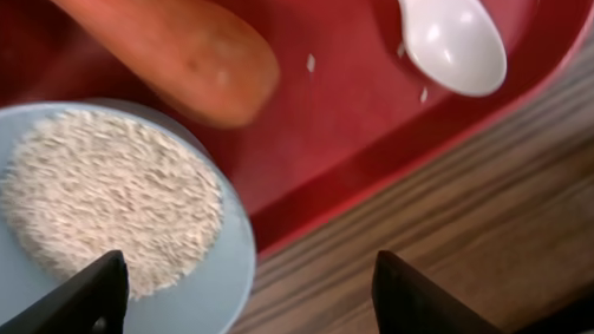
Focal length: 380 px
Along the approach direction, how far is the white spoon seen at (446, 27) past the fingertips in centimeters?
8.9 cm.
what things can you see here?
a bowl of white grains, a carrot-like orange object, a white spoon, a red tray, a wood-grain surface and dark gripper fingers
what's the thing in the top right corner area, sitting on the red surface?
a white spoon
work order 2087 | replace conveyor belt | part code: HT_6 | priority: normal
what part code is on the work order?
the part code is HT_6.
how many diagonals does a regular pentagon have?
a regular pentagon has five diagonals.
From fingertips to the red tray seen at (348, 133), what's the distance in centimeters?
9.8 cm.
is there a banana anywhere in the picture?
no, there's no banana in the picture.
